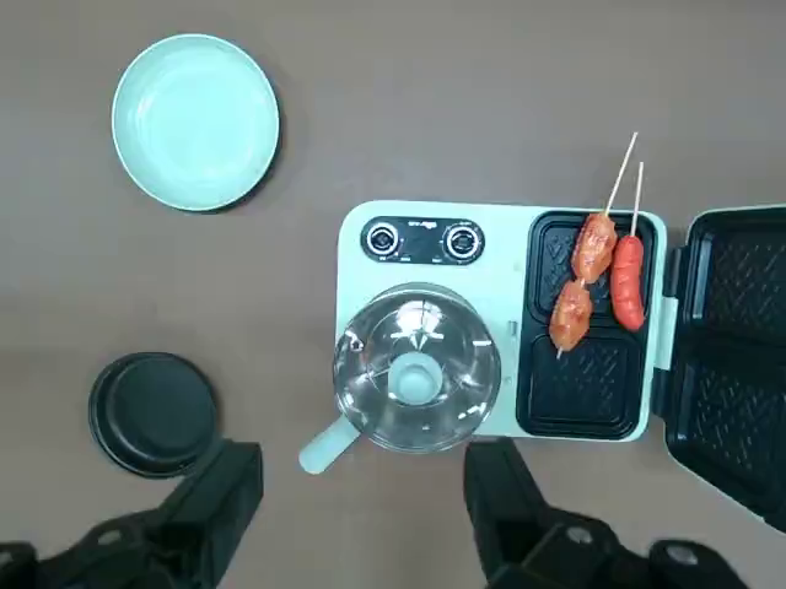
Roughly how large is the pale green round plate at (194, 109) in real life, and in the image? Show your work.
True size: about 20.1 cm
Edges: (195, 34), (195, 210)
Apparent size = 210 - 34 = 176 px
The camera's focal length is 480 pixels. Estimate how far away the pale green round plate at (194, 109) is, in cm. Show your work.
Depth = focal length * true size / apparent size = 480 * 20.1 / 176 = 54.8 cm
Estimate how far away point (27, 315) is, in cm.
60.7
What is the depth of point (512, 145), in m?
0.555
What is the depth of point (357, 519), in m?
0.613
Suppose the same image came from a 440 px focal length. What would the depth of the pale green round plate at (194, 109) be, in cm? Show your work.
Depth = focal length * true size / apparent size = 440 * 20.1 / 176 = 50.2 cm
